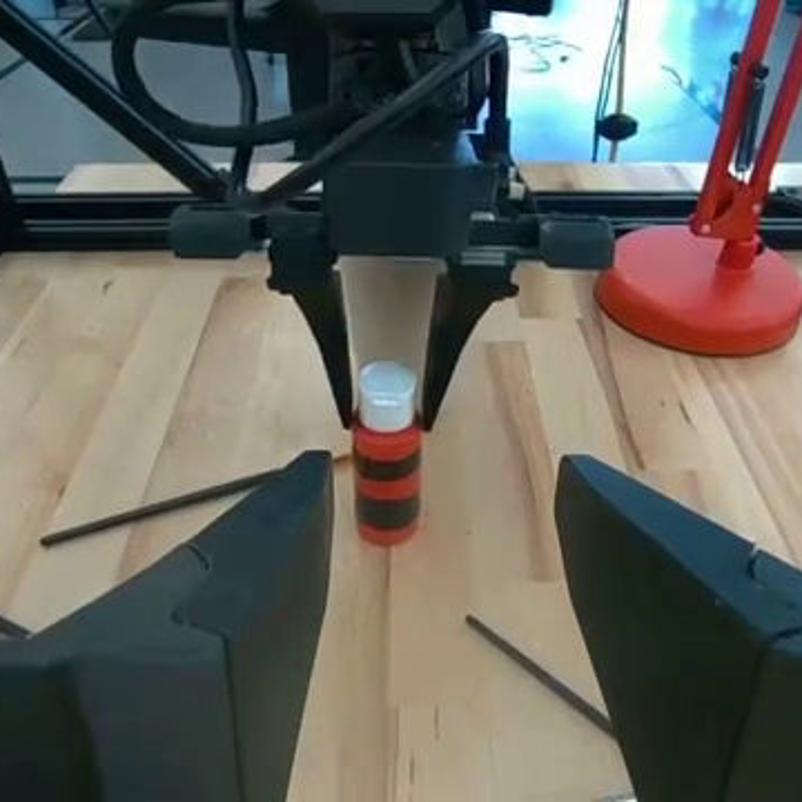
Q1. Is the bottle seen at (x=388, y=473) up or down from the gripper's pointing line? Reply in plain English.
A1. For pointing at the bottle seen at (x=388, y=473), the required vertical shift in the gripper's frame is down.

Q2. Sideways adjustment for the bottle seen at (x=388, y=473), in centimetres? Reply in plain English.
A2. The sideways correction needed to align the end effector with the bottle seen at (x=388, y=473) is 1.1 centimetres to the left.

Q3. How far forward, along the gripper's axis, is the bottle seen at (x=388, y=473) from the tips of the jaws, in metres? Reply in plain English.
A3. Ignoring sideways offset, the bottle seen at (x=388, y=473) is ahead of the fingertips along the tool axis by 0.210 metres.

